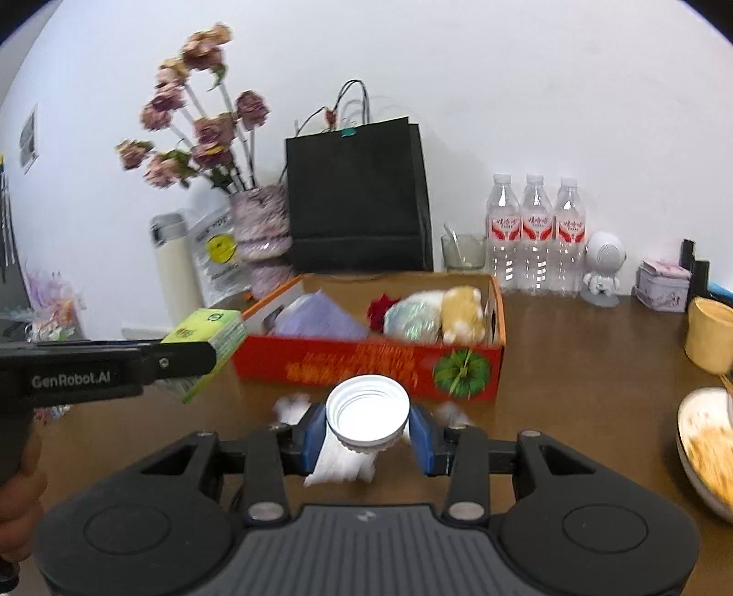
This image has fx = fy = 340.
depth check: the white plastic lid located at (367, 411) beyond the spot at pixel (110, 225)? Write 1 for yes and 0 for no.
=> 0
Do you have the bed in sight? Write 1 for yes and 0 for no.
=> 0
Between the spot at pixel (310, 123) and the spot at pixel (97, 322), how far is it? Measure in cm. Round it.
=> 139cm
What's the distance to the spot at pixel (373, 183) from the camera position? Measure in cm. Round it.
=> 54cm
